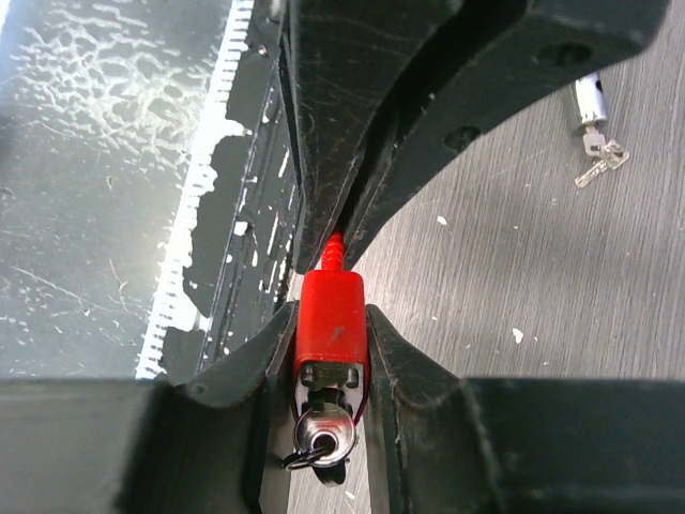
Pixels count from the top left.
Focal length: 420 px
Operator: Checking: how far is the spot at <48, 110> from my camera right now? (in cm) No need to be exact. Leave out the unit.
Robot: 49
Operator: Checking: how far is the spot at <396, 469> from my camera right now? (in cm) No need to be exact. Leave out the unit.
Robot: 7
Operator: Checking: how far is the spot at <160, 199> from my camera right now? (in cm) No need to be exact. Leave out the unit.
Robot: 43
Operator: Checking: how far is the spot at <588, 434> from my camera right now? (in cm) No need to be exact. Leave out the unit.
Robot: 3
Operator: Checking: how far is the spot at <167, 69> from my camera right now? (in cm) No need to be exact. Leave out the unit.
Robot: 44
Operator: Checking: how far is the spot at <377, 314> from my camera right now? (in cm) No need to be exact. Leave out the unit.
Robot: 13
